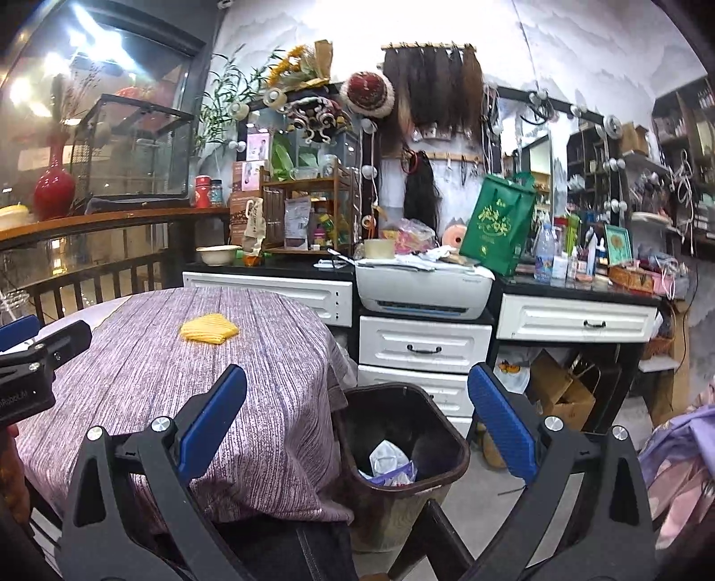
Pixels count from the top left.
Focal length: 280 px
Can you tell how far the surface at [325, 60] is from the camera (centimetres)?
around 100.1 centimetres

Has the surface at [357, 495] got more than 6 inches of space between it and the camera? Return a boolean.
true

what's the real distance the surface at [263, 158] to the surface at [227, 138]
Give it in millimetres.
around 395 millimetres

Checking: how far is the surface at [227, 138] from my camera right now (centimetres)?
around 130.6 centimetres

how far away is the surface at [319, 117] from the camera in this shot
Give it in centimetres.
around 103.9 centimetres

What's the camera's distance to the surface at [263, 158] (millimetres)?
around 1203 millimetres

